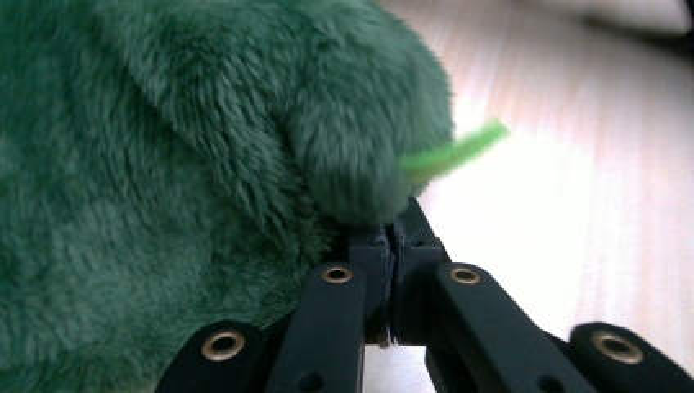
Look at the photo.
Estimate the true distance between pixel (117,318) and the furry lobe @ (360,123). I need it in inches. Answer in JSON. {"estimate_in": 3.1}
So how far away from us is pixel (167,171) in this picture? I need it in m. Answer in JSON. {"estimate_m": 0.093}
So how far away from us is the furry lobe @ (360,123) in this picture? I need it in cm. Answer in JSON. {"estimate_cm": 8.0}
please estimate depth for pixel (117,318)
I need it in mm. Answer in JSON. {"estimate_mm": 89}
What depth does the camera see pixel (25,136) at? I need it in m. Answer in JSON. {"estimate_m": 0.094}
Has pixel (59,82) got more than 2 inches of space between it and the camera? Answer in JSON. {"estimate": true}
